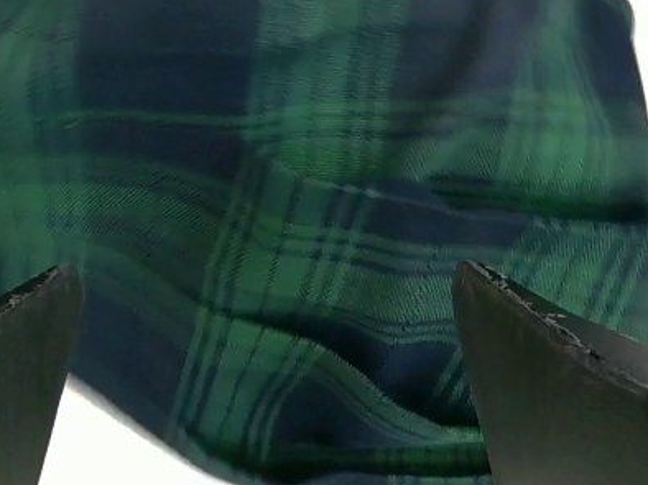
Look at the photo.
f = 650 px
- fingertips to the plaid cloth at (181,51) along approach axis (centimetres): 5
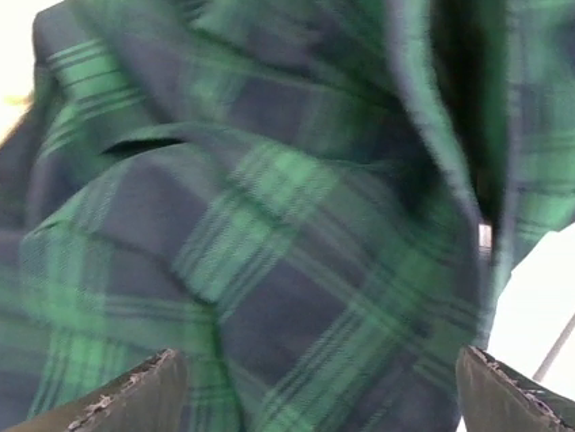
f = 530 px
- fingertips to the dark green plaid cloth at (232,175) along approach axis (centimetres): 11
